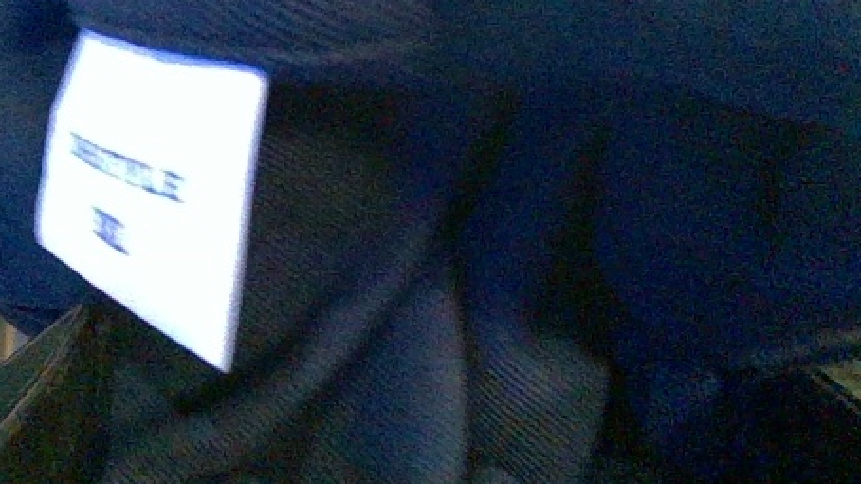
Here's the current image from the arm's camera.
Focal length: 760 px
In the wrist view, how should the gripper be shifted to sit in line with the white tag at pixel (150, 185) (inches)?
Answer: left 1.0 inches, up 1.2 inches
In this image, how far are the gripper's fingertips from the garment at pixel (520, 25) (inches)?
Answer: about 2.0 inches
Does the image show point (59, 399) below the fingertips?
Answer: yes
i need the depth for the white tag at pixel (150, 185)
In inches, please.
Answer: about 2.9 inches
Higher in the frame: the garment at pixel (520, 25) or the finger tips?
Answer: the garment at pixel (520, 25)
